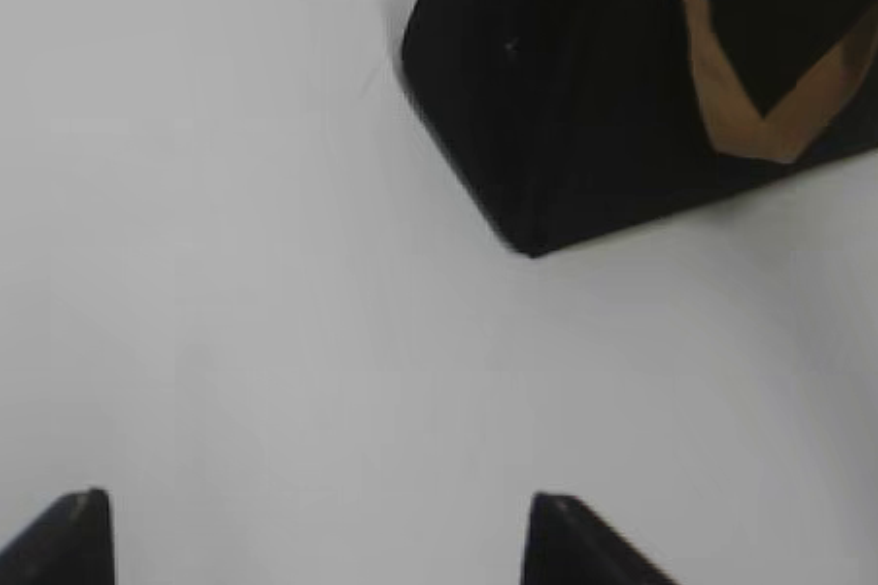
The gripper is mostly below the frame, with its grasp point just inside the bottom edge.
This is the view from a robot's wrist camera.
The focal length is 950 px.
**Question:** how far left-right is the bag seen at [591, 67] relative to the hand
Give it in centimeters.
**Answer:** 12.0 to the right

**Question:** So how far away from us is the bag seen at [591, 67] in this picture? Give it in centimeters. Just the number.
**Answer:** 41.0

**Question:** up or down in the picture so the gripper points at the bag seen at [591, 67]
**Answer:** up

